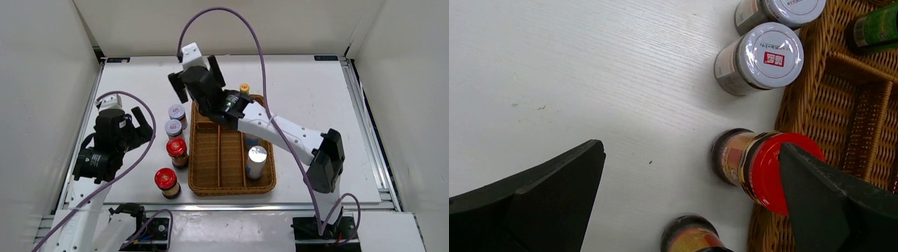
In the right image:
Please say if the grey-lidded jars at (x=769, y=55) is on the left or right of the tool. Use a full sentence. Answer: From the hand's current position, the grey-lidded jars at (x=769, y=55) is to the right.
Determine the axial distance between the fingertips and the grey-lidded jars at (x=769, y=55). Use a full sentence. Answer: To be level with the grey-lidded jars at (x=769, y=55), the gripper must still advance 143 millimetres.
